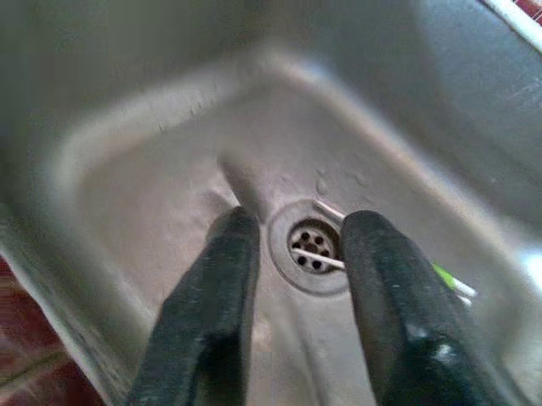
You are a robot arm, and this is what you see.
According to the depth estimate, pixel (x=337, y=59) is 13 inches from the camera.
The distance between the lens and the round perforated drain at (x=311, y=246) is 11 inches.
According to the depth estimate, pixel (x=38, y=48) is 8 inches from the camera.
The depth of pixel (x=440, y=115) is 11 inches.
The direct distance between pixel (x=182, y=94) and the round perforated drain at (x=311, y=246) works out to 7 inches.
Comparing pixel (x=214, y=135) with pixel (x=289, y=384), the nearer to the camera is pixel (x=289, y=384).
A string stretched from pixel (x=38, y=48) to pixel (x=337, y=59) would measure 9 inches.
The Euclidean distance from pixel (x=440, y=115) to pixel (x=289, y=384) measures 10 inches.
